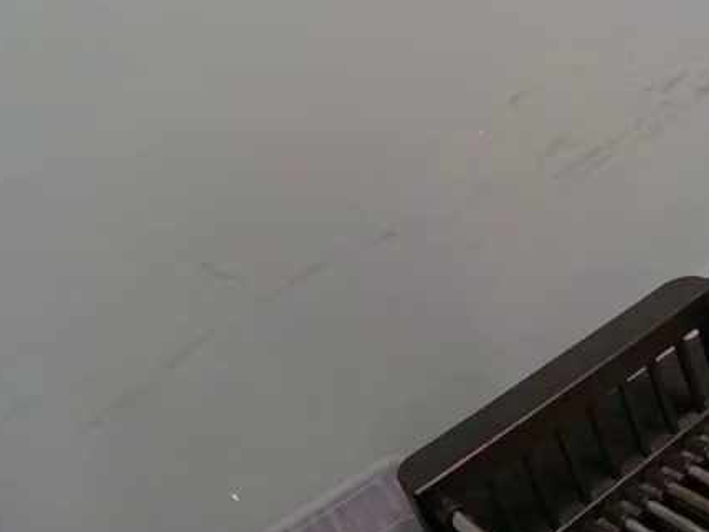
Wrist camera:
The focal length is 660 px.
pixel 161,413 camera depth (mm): 432
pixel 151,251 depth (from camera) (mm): 391
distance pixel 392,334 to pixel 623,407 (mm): 156
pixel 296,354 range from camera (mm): 438
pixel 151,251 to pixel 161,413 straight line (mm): 110
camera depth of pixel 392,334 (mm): 451
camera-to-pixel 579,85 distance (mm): 429
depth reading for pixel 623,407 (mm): 378
